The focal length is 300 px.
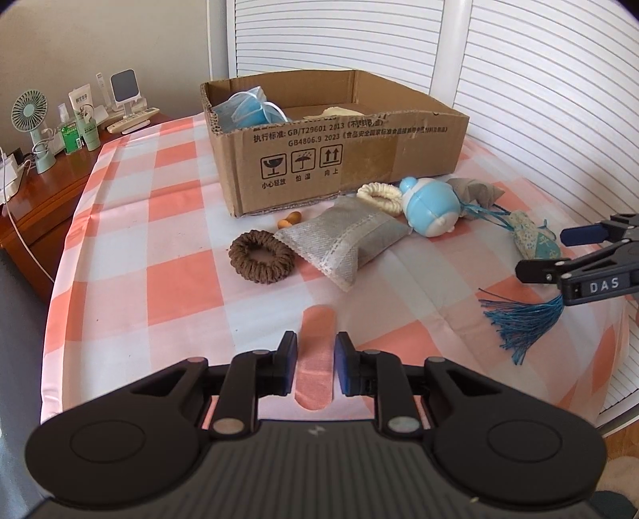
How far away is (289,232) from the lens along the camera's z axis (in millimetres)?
203

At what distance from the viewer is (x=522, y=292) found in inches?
7.54

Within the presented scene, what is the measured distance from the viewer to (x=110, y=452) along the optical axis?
4.0 centimetres

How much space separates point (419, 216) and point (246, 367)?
0.173 metres

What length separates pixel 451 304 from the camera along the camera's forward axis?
0.606ft

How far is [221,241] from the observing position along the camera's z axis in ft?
0.724

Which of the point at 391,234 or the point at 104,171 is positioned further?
the point at 104,171

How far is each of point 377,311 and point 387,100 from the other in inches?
12.82

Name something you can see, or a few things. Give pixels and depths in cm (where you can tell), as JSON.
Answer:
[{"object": "cardboard box", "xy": [352, 156], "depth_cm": 23.3}, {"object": "cream scrunchie", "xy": [380, 196]}, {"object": "blue tassel", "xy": [523, 319], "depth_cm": 17.2}, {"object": "pink adhesive bandage", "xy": [315, 351], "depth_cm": 15.7}, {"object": "brown hair scrunchie", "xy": [260, 255], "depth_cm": 20.5}, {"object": "grey pouch", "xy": [347, 239], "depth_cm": 18.9}]

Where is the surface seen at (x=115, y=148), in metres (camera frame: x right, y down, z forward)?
(-0.302, -0.176, 0.347)

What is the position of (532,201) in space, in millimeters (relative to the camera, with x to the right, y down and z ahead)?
(257, -77, 281)

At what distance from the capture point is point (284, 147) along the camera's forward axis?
0.667 feet

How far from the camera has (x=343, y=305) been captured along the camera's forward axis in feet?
0.606

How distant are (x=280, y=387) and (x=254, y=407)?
1.13 inches

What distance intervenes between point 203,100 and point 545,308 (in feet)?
1.210

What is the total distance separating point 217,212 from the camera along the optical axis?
0.800 ft

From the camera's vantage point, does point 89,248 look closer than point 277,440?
No

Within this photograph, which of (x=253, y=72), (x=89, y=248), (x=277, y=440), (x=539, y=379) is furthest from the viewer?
(x=253, y=72)
